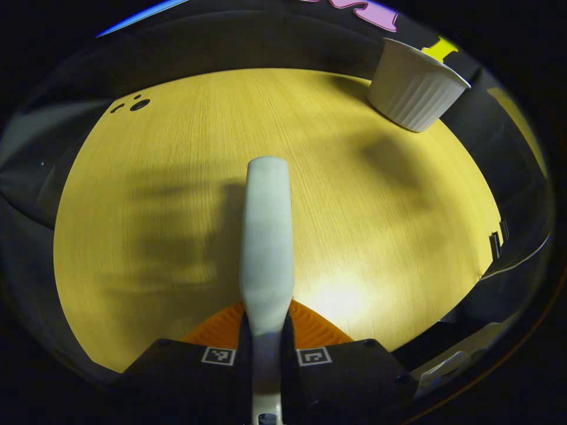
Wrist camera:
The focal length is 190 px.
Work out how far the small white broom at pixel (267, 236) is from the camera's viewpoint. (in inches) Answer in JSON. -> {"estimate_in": 4}
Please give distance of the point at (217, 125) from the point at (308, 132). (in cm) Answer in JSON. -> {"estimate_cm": 12}
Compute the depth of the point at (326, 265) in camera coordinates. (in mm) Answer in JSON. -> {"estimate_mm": 165}
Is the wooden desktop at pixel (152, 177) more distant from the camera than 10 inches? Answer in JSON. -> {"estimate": false}
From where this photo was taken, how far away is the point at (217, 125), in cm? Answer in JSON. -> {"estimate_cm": 21}
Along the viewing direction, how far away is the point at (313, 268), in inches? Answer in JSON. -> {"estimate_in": 6}
